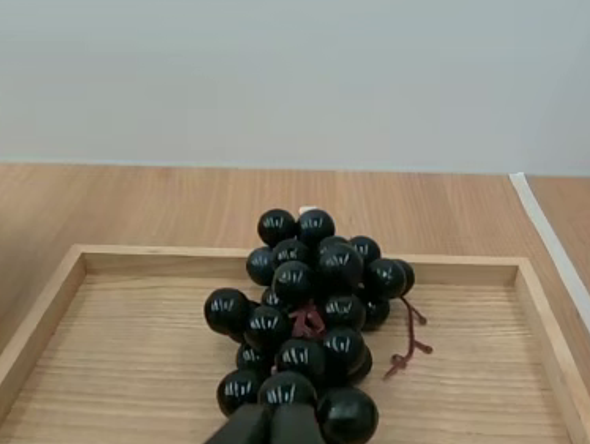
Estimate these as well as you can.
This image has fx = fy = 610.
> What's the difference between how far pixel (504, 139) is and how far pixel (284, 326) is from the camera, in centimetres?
approximately 19.9 cm
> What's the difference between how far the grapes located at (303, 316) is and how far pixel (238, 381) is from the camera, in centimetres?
approximately 4.1 cm
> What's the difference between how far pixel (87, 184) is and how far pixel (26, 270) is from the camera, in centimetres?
approximately 9.4 cm
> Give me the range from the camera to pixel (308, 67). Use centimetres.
approximately 44.3 cm
